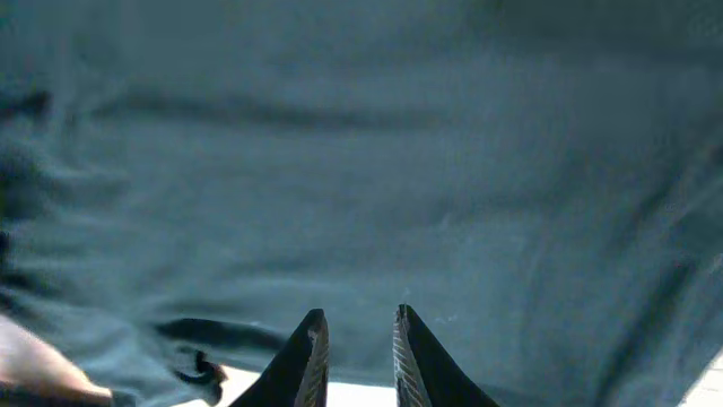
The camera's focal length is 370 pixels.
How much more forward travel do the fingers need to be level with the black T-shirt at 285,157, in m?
0.141 metres
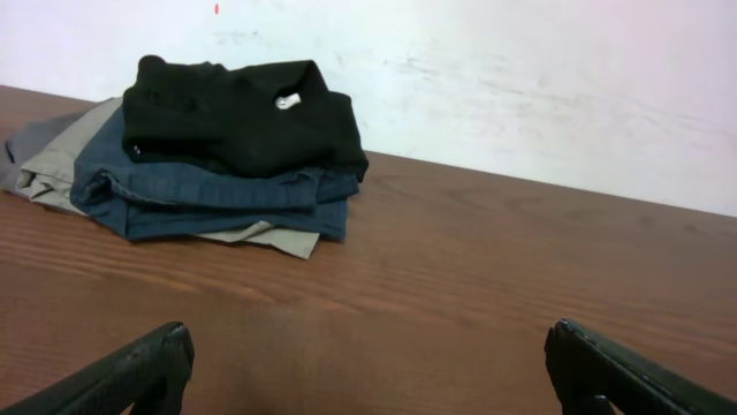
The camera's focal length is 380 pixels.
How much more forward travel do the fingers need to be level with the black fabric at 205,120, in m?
0.279 metres
